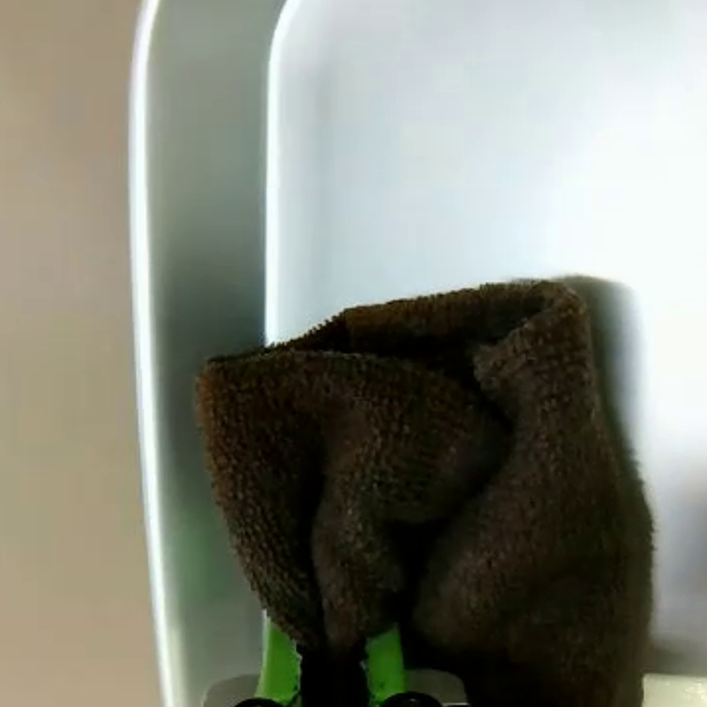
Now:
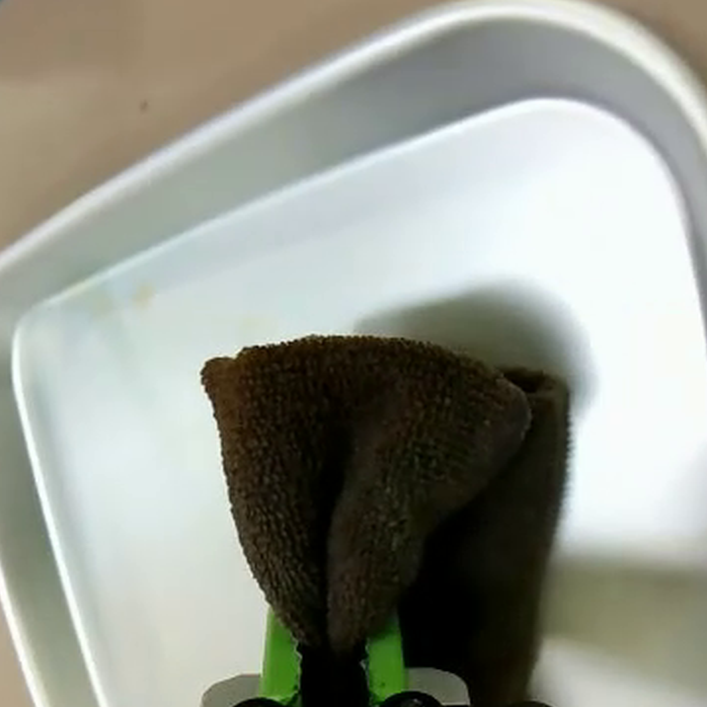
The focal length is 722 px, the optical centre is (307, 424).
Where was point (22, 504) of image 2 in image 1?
[221, 291]
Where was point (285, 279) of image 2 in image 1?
out of view
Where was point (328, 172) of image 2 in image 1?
out of view
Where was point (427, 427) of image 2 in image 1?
moved
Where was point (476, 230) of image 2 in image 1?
out of view
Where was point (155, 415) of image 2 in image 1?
[696, 200]
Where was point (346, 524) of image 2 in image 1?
moved
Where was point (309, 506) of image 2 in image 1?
moved
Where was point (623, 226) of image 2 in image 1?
out of view
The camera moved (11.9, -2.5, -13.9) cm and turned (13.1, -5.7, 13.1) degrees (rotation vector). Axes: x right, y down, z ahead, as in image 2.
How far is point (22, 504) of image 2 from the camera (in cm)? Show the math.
Same point in image 1: (221, 291)
Lens distortion: too large to triangulate
Depth: about 29.7 cm
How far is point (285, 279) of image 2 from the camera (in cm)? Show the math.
Same point in image 1: out of view, so can't triangulate
Depth: about 19.4 cm
